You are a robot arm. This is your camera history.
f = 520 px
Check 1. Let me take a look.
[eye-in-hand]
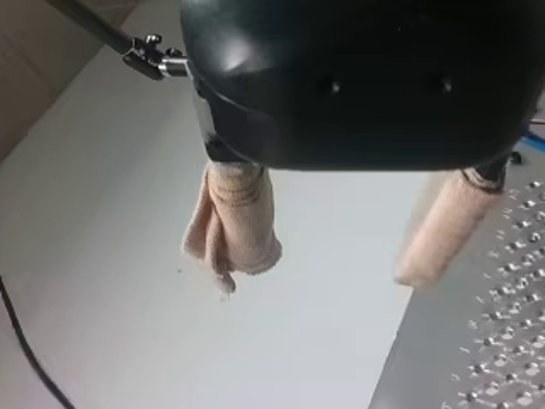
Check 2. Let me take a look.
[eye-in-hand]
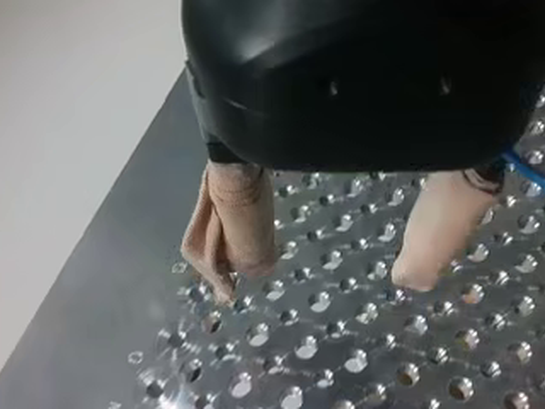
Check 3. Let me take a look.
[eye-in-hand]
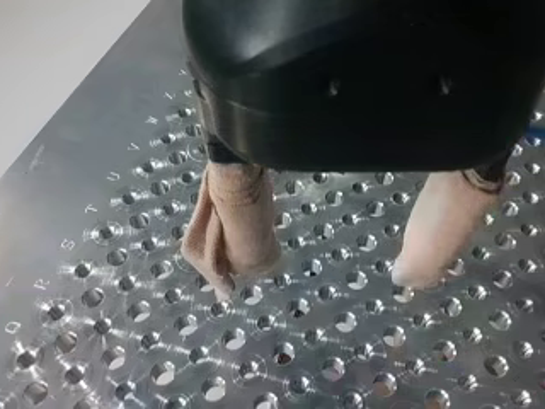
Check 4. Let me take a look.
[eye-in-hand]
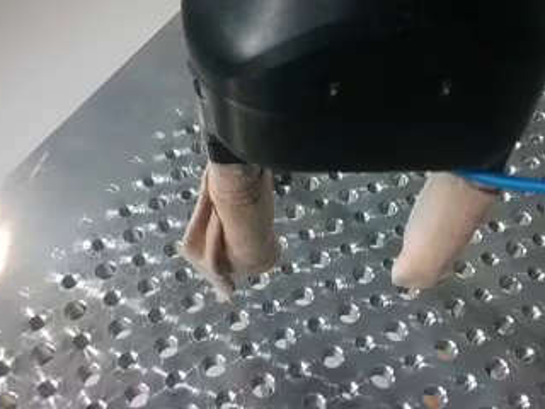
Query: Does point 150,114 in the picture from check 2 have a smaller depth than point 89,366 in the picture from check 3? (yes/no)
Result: No
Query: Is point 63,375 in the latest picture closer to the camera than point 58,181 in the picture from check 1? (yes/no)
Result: Yes
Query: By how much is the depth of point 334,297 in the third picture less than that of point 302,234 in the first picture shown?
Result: 1.16m
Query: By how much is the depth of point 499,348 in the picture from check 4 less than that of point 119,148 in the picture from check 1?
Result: 1.78m
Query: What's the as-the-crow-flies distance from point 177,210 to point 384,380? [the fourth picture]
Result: 0.12m
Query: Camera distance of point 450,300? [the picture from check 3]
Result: 0.21m
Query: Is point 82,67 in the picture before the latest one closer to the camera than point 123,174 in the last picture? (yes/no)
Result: No
